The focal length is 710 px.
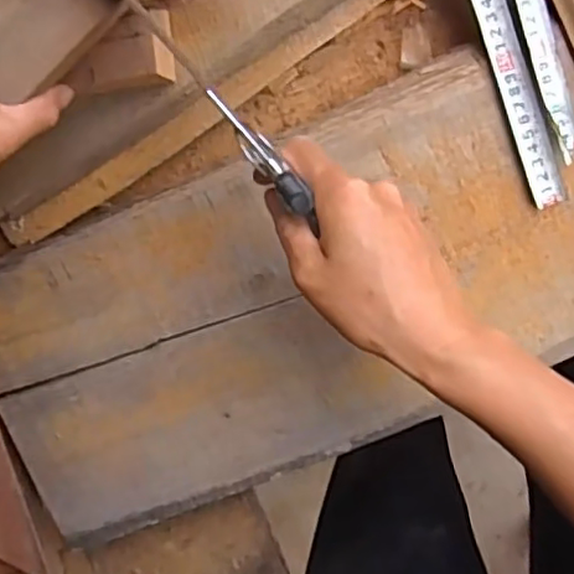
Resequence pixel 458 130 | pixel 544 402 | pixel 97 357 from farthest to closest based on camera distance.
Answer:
1. pixel 97 357
2. pixel 458 130
3. pixel 544 402

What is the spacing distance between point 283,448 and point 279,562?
0.416 ft

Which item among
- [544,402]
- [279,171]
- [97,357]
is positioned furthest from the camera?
[97,357]

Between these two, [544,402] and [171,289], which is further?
[171,289]

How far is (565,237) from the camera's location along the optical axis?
1.565 ft

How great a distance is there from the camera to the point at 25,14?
0.371m

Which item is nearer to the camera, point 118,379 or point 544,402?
point 544,402

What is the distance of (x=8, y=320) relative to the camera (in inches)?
20.05

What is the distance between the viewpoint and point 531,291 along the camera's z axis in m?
0.487

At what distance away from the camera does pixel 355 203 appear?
0.341 meters

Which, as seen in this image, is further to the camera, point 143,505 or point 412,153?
point 143,505

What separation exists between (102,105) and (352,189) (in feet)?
0.693

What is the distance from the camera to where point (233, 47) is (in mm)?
454

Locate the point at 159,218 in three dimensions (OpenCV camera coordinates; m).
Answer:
(-0.090, -0.048, 0.492)

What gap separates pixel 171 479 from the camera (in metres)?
0.531

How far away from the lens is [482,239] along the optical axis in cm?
48.2

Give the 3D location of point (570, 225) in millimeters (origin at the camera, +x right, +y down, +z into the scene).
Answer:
(191, -42, 475)

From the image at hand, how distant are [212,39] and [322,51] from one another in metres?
0.090

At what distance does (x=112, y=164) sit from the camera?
0.496 meters

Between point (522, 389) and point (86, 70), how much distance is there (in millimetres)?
304

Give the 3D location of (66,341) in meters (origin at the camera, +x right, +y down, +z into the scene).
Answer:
(-0.159, 0.038, 0.512)

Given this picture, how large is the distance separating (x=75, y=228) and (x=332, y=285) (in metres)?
0.244

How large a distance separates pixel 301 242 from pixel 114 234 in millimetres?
188
